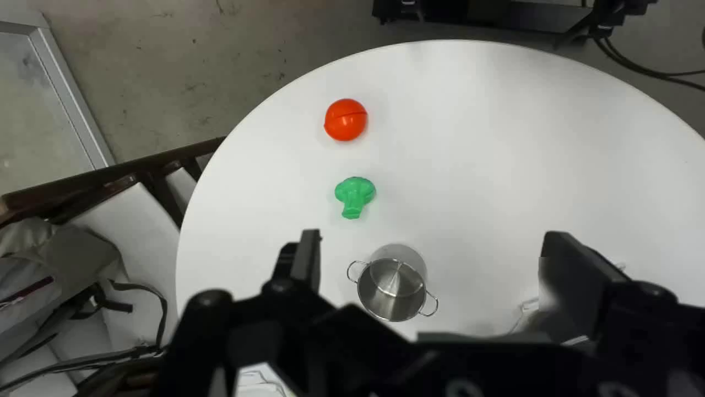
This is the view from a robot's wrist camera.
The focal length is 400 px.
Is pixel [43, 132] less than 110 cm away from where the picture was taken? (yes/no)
No

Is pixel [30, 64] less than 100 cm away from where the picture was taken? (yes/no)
No

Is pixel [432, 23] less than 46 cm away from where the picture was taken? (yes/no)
No

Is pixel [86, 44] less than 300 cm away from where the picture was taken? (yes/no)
Yes

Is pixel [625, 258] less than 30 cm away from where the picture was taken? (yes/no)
No

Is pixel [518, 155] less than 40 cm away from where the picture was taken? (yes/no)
No

